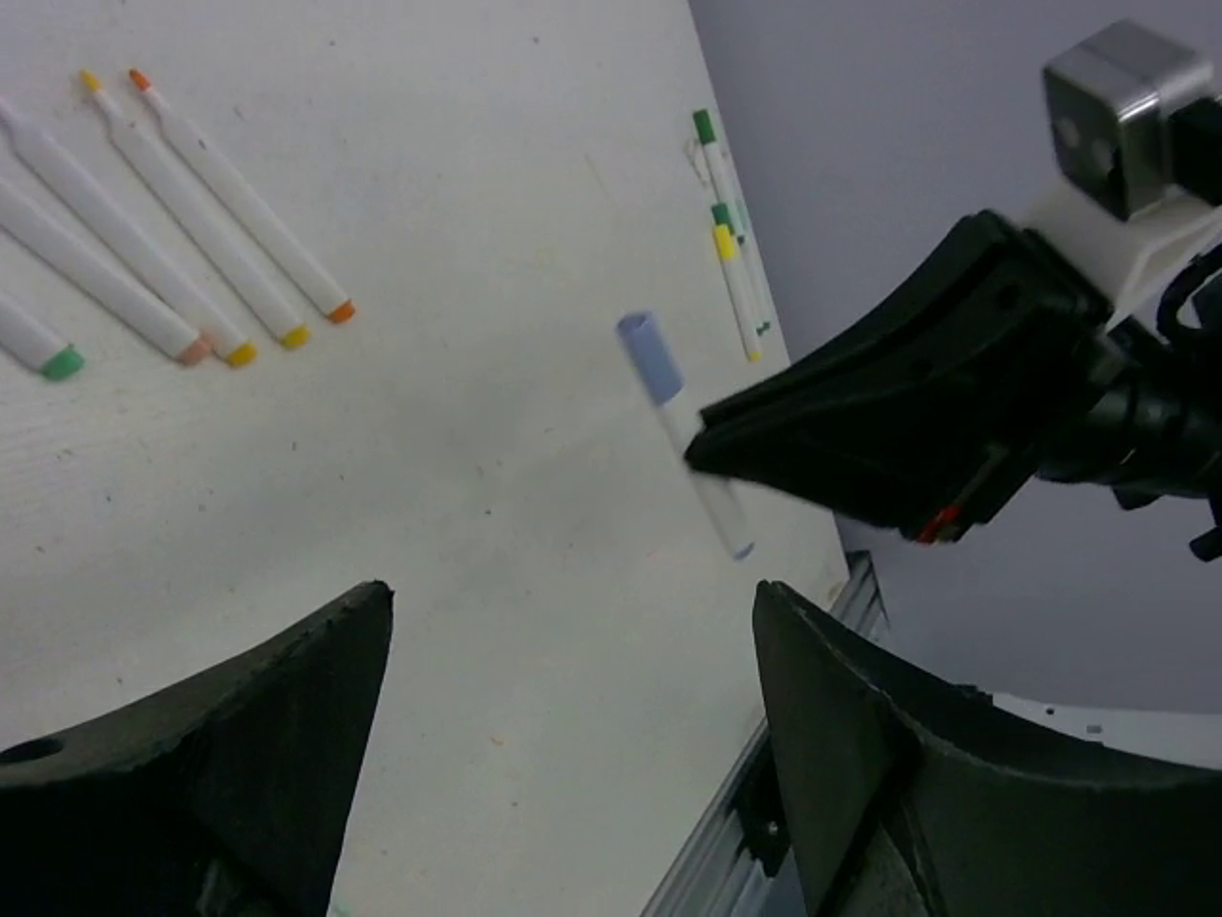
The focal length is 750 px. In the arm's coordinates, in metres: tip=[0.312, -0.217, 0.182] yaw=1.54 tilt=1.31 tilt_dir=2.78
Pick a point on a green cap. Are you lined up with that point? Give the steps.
Green cap: at (65, 362)
Spot straight below the gripper: (187, 632)
Error right in the image ≈ -0.054 m
Error up in the image ≈ 0.077 m
Image right, in the arm's axes = (cos(yaw), sin(yaw)) = (cos(1.54), sin(1.54)) = (0.031, 1.000)
Image up, in the arm's axes = (-sin(yaw), cos(yaw)) = (-1.000, 0.031)
Move = error right × image right + error up × image up = -0.054 × (0.031, 1.000) + 0.077 × (-1.000, 0.031) = (-0.079, -0.052) m
Target = tip + move = (0.312, -0.217) + (-0.079, -0.052) = (0.233, -0.269) m
Distance to move = √((-0.079)² + (-0.052)²) = 0.095 m
Lined up (within 0.02 m)? 0.095 ≥ 0.02, so no
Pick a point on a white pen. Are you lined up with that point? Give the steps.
White pen: at (142, 151)
Spot straight below the gripper: (187, 632)
Error right in the image ≈ -0.047 m
Error up in the image ≈ 0.164 m
Image right, in the arm's axes = (cos(yaw), sin(yaw)) = (cos(1.54), sin(1.54)) = (0.031, 1.000)
Image up, in the arm's axes = (-sin(yaw), cos(yaw)) = (-1.000, 0.031)
Move = error right × image right + error up × image up = -0.047 × (0.031, 1.000) + 0.164 × (-1.000, 0.031) = (-0.165, -0.042) m
Target = tip + move = (0.312, -0.217) + (-0.165, -0.042) = (0.147, -0.259) m
Distance to move = √((-0.165)² + (-0.042)²) = 0.170 m
Lined up (within 0.02 m)? 0.170 ≥ 0.02, so no
